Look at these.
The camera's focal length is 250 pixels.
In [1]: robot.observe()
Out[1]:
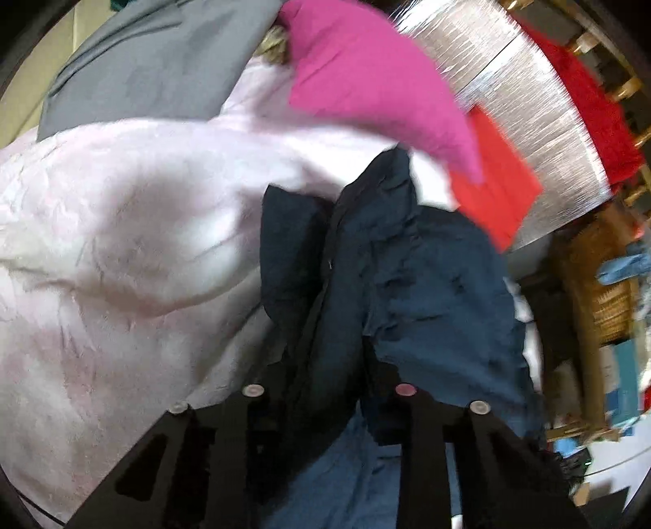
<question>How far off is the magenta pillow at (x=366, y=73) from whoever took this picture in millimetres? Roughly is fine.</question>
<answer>190 mm</answer>
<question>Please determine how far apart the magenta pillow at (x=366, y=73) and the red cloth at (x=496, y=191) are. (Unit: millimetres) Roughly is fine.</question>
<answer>602 mm</answer>
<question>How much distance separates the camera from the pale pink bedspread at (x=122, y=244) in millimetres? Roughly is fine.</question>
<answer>131 mm</answer>
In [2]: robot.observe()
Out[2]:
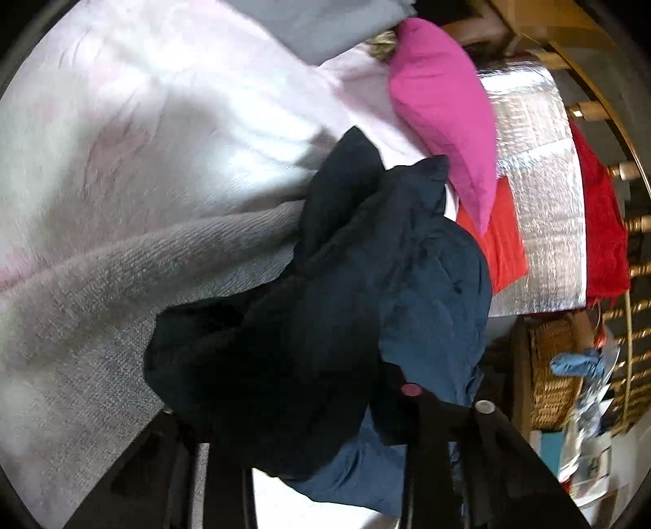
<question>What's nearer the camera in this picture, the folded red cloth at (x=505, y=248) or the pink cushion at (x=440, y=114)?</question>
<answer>the pink cushion</answer>
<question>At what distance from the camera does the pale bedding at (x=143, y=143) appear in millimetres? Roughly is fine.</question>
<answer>99 mm</answer>
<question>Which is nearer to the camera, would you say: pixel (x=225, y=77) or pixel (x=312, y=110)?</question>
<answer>pixel (x=225, y=77)</answer>
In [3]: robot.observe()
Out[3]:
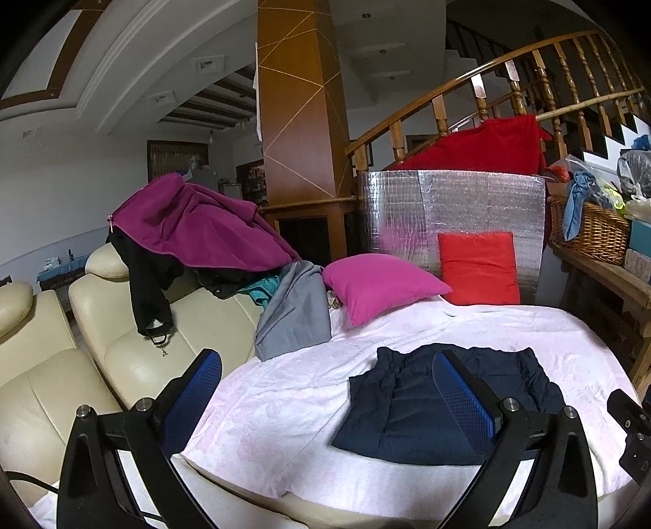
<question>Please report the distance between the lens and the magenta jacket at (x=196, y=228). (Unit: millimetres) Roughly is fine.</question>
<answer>645 mm</answer>
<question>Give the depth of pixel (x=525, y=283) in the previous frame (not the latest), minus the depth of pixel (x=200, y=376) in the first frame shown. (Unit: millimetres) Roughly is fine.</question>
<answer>664 mm</answer>
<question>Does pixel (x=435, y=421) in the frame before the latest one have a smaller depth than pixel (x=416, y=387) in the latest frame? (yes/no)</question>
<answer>yes</answer>
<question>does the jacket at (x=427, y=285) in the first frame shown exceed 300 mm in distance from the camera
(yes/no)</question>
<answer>no</answer>
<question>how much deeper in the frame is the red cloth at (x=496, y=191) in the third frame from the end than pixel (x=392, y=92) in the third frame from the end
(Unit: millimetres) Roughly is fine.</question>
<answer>366 mm</answer>
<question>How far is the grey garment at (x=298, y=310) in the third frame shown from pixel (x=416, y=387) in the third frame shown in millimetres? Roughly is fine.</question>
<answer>494 mm</answer>
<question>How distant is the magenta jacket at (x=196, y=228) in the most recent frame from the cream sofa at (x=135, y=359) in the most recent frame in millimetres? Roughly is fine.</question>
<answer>402 mm</answer>
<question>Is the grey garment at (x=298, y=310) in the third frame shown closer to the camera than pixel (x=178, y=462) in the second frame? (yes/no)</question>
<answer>no</answer>
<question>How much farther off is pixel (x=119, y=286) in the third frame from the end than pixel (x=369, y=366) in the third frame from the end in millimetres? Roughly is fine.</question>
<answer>27 mm</answer>
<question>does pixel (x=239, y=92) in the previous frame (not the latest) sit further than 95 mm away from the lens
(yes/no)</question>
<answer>yes</answer>
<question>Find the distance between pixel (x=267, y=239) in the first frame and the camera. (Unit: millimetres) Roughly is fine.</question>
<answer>132 mm</answer>
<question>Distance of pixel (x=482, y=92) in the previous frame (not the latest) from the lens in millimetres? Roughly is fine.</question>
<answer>327 mm</answer>
